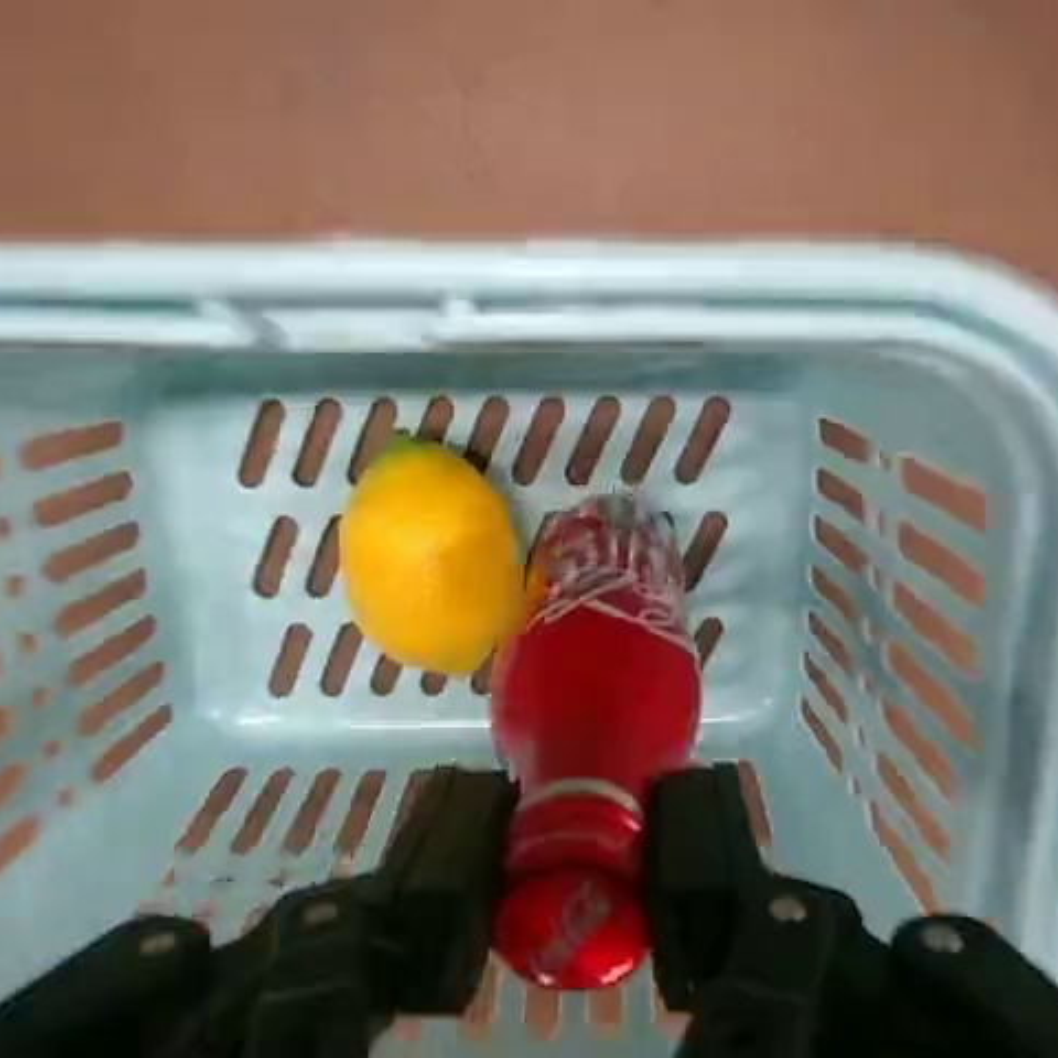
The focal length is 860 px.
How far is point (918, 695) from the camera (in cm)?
24.8
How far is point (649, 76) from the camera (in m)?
0.30
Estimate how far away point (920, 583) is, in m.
0.24
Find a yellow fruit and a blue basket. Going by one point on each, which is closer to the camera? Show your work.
Yellow fruit: pixel (428, 552), depth ≈ 29.4 cm
Blue basket: pixel (589, 276), depth ≈ 15.3 cm
Comparison: 15.3 < 29.4
Answer: blue basket
